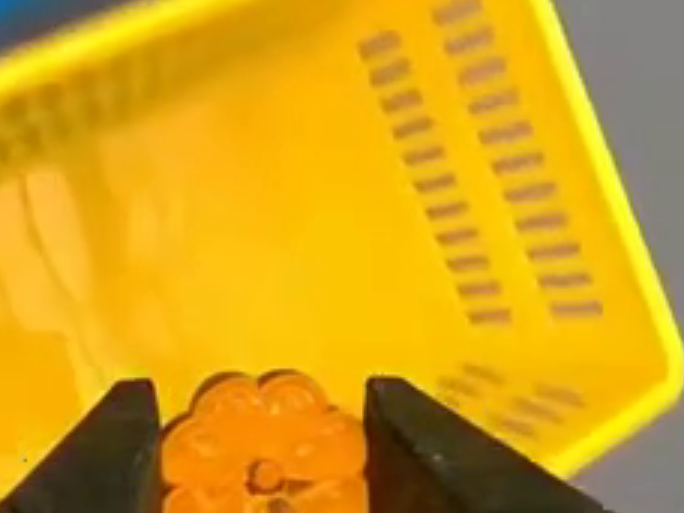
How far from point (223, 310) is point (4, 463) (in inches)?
2.39

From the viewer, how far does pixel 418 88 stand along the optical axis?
231 mm

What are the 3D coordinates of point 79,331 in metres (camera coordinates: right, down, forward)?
(-0.058, 0.017, 0.209)

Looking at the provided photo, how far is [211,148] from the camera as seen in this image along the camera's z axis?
226mm

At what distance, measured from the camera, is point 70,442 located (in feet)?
0.279

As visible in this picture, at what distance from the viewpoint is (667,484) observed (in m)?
0.291

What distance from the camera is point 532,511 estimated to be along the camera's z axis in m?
0.077

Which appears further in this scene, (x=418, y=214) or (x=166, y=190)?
(x=418, y=214)

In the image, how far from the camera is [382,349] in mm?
246

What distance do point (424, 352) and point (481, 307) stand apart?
0.059 ft

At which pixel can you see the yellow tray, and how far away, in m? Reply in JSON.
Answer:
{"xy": [472, 193], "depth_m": 0.234}

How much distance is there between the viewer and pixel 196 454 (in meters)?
0.102

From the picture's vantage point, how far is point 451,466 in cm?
8.5

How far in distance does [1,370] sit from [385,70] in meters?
0.112

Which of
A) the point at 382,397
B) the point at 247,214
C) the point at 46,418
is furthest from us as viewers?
the point at 247,214

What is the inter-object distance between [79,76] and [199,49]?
3.8cm

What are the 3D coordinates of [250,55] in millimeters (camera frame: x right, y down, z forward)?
(-22, -47, 230)
